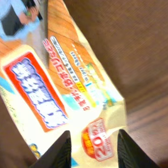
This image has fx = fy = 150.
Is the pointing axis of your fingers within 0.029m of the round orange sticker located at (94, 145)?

No

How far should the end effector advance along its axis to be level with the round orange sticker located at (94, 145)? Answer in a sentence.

Depth-wise, along the approach, the round orange sticker located at (94, 145) lies in front of the fingers by 3.9cm.

